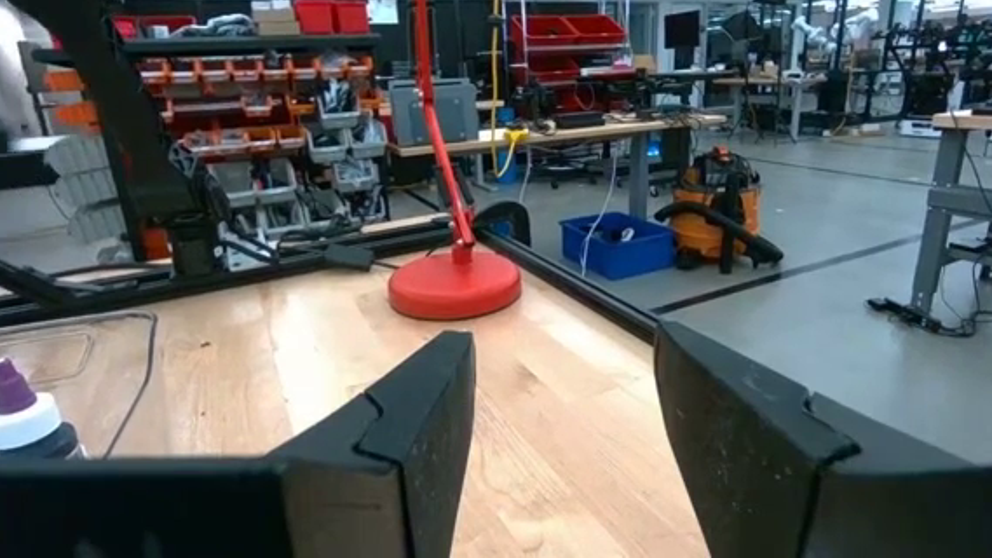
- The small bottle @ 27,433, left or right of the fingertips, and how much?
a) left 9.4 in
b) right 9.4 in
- a)
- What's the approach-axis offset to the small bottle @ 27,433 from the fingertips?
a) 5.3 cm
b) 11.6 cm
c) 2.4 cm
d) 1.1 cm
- b)
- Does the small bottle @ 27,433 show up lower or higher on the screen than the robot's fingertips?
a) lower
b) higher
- a)
